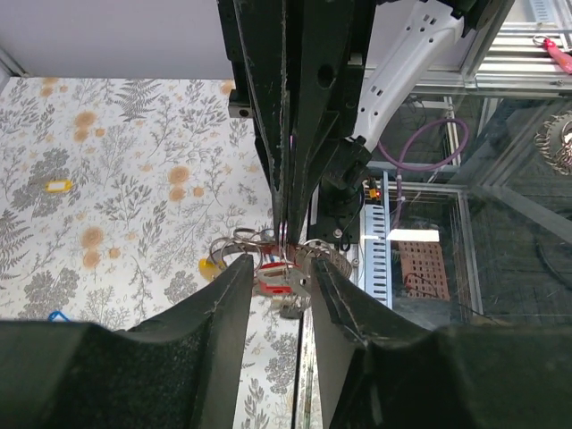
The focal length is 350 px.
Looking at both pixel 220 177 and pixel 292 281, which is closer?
pixel 292 281

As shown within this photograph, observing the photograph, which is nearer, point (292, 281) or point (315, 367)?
point (292, 281)

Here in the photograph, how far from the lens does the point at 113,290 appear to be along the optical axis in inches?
21.64

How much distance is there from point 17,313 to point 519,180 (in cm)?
90.6

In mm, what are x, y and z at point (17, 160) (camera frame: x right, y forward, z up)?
(-536, 680, 116)

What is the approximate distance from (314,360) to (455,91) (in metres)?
0.597

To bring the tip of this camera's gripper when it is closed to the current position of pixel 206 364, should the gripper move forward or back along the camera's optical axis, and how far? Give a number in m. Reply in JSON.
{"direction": "back", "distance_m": 0.083}

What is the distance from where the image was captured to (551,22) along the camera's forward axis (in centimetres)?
76.4

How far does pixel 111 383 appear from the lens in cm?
3.8

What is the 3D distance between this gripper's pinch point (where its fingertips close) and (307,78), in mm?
82

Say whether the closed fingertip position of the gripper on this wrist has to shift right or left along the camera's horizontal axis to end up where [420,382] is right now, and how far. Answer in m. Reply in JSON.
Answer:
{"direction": "right", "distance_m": 0.019}

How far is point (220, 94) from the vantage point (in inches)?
28.55

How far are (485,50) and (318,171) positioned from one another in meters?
0.661

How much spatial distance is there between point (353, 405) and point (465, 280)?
0.592m

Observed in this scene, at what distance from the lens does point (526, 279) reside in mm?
571

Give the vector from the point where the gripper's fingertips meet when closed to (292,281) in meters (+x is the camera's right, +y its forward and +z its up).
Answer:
(0.006, 0.036, -0.014)

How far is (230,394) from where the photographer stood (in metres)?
0.097

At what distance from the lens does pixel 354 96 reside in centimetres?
19.2

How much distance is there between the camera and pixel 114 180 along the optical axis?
0.643 metres

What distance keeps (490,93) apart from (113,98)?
0.792 m

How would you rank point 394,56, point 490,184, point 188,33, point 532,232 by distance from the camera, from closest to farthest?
point 394,56 → point 532,232 → point 490,184 → point 188,33

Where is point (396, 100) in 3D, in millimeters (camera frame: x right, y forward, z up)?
(143, 457, 157)

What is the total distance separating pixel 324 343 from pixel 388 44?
755 mm

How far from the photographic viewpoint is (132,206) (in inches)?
24.30

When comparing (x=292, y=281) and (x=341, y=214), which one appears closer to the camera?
(x=292, y=281)

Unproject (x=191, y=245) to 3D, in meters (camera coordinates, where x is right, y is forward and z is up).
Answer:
(-0.160, 0.577, -0.043)

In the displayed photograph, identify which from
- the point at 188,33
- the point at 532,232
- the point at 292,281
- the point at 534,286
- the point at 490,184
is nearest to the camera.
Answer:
the point at 292,281
